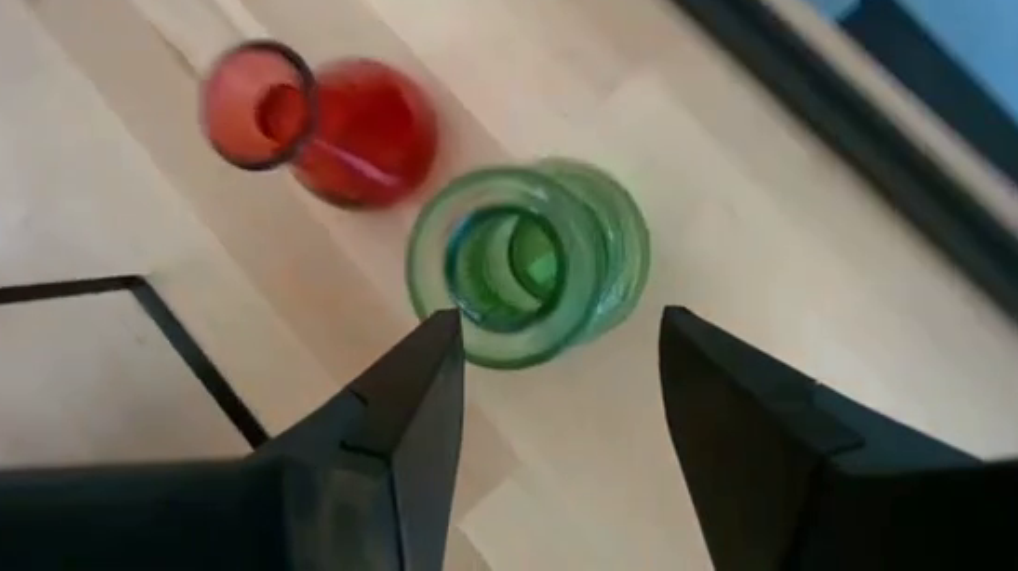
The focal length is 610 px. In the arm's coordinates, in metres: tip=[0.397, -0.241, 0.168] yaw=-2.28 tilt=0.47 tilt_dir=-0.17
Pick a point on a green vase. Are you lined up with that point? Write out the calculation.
Green vase: pixel (555, 298)
Going straight down, the gripper lands at: (592, 312)
Error right in the picture: about -0.010 m
Error up in the picture: about 0.004 m
Picture right, in the arm's axes = (cos(yaw), sin(yaw)) = (cos(-2.28), sin(-2.28)) = (-0.651, -0.759)
Picture up, in the arm's axes = (-sin(yaw), cos(yaw)) = (0.759, -0.651)
Move = error right * picture right + error up * picture up = -0.010 * (-0.651, -0.759) + 0.004 * (0.759, -0.651) = (0.010, 0.005) m
Target = tip + move = (0.397, -0.241) + (0.010, 0.005) = (0.407, -0.236) m
Distance to move = sqrt(0.010^2 + 0.005^2) = 0.011 m
Lined up (within 0.02 m)? 0.011 < 0.02, so yes
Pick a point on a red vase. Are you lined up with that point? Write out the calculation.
Red vase: pixel (304, 106)
Going straight down, the gripper lands at: (592, 312)
Error right in the picture: about -0.101 m
Error up in the picture: about 0.065 m
Picture right, in the arm's axes = (cos(yaw), sin(yaw)) = (cos(-2.28), sin(-2.28)) = (-0.651, -0.759)
Picture up, in the arm's axes = (-sin(yaw), cos(yaw)) = (0.759, -0.651)
Move = error right * picture right + error up * picture up = -0.101 * (-0.651, -0.759) + 0.065 * (0.759, -0.651) = (0.115, 0.034) m
Target = tip + move = (0.397, -0.241) + (0.115, 0.034) = (0.512, -0.207) m
Distance to move = sqrt(0.115^2 + 0.034^2) = 0.120 m
Lined up (within 0.02 m)? 0.120 >= 0.02, so no
